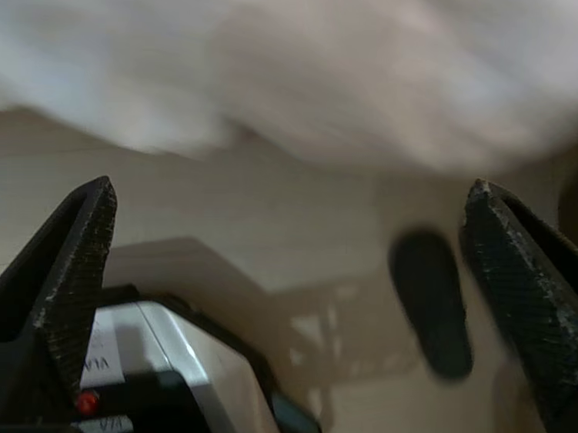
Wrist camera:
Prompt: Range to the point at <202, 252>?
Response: approximately 89.9 cm

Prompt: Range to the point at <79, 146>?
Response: approximately 87.1 cm

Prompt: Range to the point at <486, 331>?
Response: approximately 96.4 cm

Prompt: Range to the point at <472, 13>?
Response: approximately 27.9 cm

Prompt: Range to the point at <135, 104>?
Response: approximately 34.4 cm

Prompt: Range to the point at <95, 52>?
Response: approximately 30.7 cm

